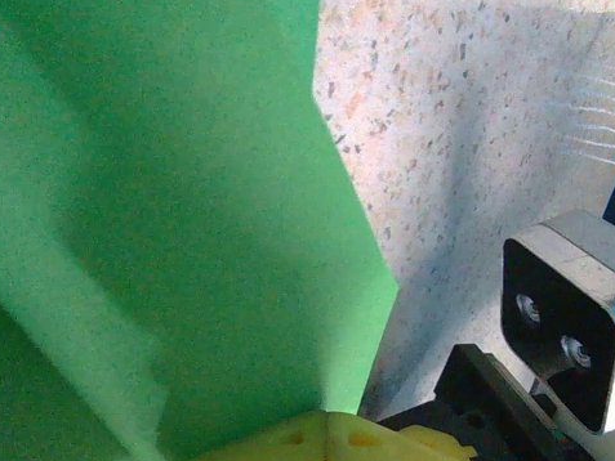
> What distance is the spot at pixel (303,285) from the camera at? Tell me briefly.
Approximately 74 mm.
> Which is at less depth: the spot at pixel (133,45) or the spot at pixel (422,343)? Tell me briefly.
The spot at pixel (133,45) is nearer.
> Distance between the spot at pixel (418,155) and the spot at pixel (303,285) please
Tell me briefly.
The distance is about 73 mm.
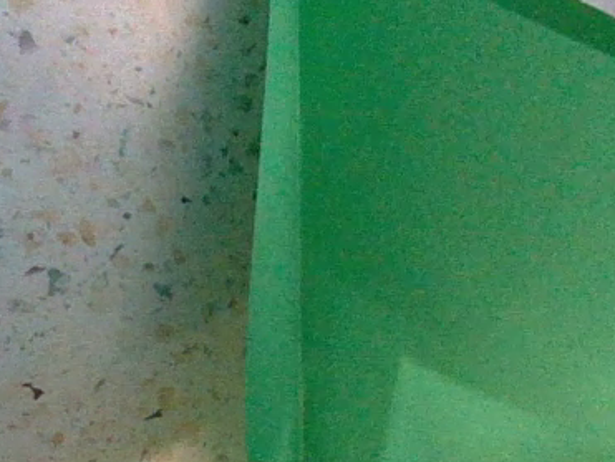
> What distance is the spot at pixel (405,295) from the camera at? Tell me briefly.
Approximately 96 mm.
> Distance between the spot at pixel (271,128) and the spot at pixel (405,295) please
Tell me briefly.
The distance is about 31 mm.
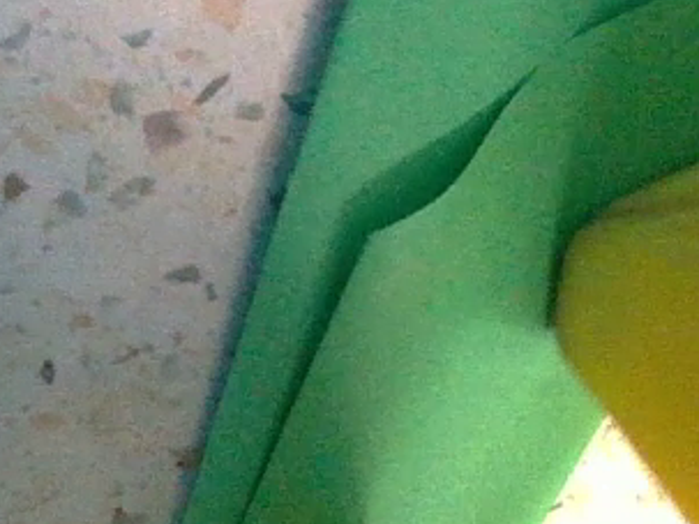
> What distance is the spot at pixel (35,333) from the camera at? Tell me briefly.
Approximately 66 mm.
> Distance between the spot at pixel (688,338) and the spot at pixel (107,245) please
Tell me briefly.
The distance is about 50 mm.
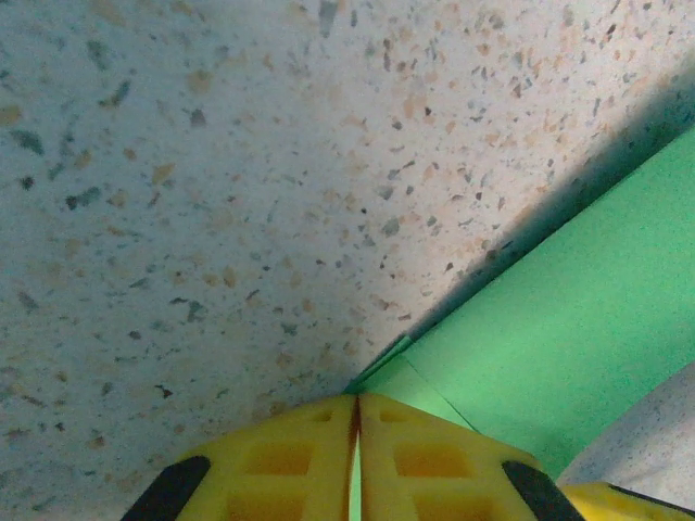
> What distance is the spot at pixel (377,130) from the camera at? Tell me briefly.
Approximately 68 mm.
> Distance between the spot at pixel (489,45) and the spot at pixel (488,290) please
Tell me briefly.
The distance is about 50 mm.
